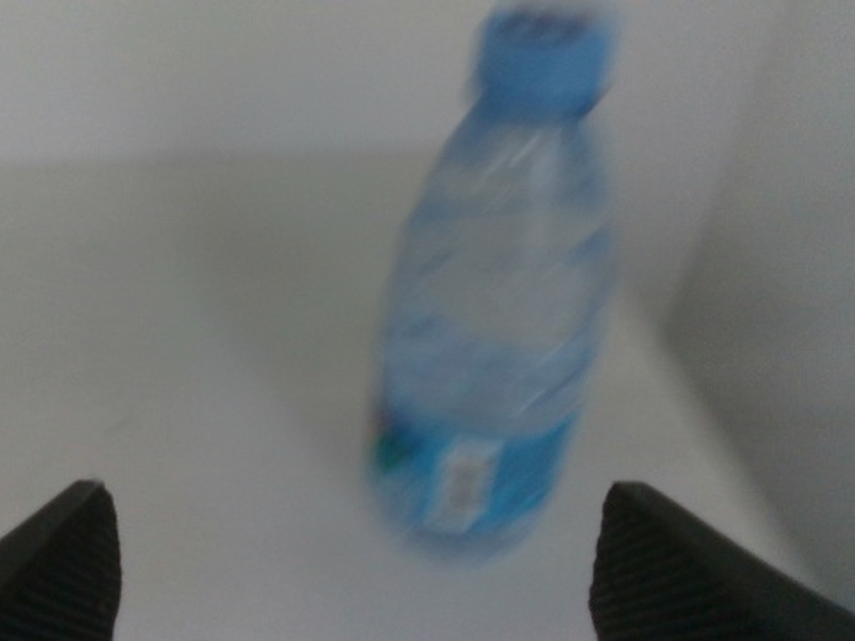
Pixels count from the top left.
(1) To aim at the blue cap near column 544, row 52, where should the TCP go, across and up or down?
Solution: It needs 45 millimeters right and 64 millimeters up.
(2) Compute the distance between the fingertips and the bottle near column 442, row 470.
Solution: The gap is 138 millimeters.
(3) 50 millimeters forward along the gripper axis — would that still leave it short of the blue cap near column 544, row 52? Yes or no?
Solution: Yes.
